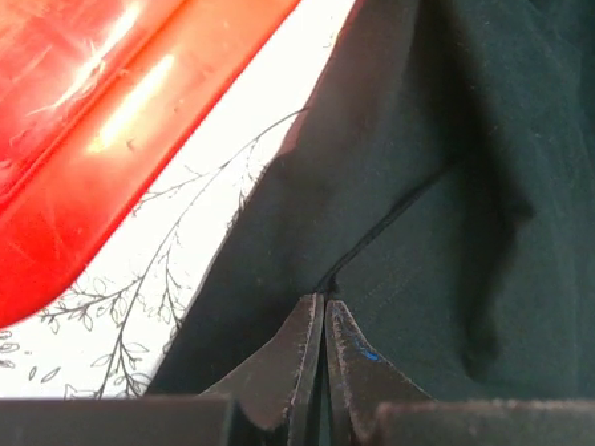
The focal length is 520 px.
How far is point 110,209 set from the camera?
146 mm

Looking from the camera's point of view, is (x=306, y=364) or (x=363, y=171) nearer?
(x=306, y=364)

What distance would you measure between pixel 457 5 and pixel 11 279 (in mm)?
160

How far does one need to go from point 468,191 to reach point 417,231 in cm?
2.6

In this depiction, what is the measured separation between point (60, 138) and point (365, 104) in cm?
9.3

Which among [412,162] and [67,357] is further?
[412,162]

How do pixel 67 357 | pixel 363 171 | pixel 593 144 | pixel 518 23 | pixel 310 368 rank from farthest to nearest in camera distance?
pixel 593 144
pixel 518 23
pixel 363 171
pixel 67 357
pixel 310 368

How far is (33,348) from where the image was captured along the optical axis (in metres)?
0.141

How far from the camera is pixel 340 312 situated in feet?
0.416

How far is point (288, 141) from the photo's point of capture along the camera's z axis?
0.170 m

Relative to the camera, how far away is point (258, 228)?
0.160 metres

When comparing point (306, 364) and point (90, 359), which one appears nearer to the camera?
point (306, 364)

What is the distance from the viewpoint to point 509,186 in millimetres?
179

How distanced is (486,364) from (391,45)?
0.379 feet

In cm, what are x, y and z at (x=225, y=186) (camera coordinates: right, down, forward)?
(-2.2, -1.1, 16.2)

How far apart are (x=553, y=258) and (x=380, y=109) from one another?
0.277ft

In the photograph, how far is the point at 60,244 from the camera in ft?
0.462

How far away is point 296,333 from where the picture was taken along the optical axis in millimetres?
111

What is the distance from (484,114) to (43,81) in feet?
0.443

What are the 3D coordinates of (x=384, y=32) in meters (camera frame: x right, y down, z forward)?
(0.030, -0.065, 0.180)

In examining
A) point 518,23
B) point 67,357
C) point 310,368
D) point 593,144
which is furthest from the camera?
point 593,144

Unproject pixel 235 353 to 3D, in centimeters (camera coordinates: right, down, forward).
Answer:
(-1.8, 3.9, 15.5)

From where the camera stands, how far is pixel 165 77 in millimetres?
153
